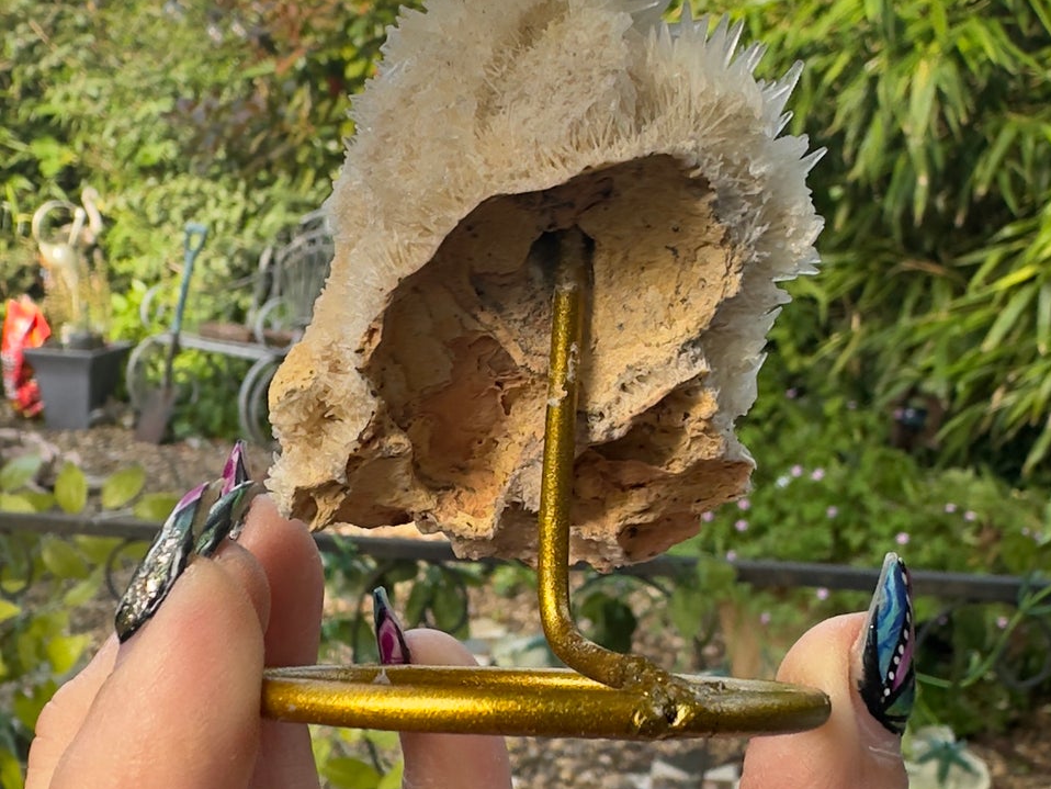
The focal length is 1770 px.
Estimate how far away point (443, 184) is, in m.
0.196
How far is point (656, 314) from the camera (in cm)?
21.3
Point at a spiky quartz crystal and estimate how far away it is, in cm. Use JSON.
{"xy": [473, 268], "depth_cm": 21.5}
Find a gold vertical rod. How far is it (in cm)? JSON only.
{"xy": [560, 470], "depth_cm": 20.8}
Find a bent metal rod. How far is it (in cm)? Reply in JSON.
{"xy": [592, 665], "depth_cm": 19.4}
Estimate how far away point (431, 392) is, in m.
0.223
